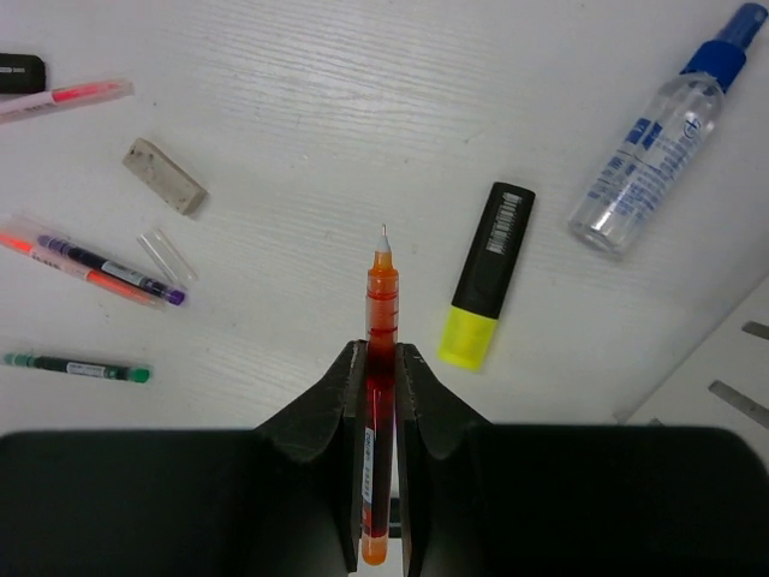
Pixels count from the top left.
Please compare the white eraser at (145, 159) and the orange pen at (382, 277) and say which is nearer to the camera. Use a full sentence.
Between the orange pen at (382, 277) and the white eraser at (145, 159), the nearer to the camera turns out to be the orange pen.
Give me a length estimate for the yellow highlighter at (487, 273). Use a full sentence.
Judging from the image, the yellow highlighter at (487, 273) is about 10.3 centimetres long.
Q: distance between the white eraser at (145, 159) and the yellow highlighter at (487, 273)? Use a full sentence.
The segment joining the white eraser at (145, 159) and the yellow highlighter at (487, 273) has a length of 22.1 centimetres.
Could you tell me the width of the yellow highlighter at (487, 273)? Tell me briefly.
The yellow highlighter at (487, 273) has a width of 2.5 centimetres.
1 centimetre wide hole, the white eraser at (145, 159) pass or not
no
What's your best estimate of how long the white eraser at (145, 159) is? Use a full sentence.
The length of the white eraser at (145, 159) is about 5.7 centimetres.
What's the distance from my viewpoint to the yellow highlighter at (487, 273)? Use a full sentence.
Along the camera's viewing axis, the yellow highlighter at (487, 273) is 25.8 centimetres out.
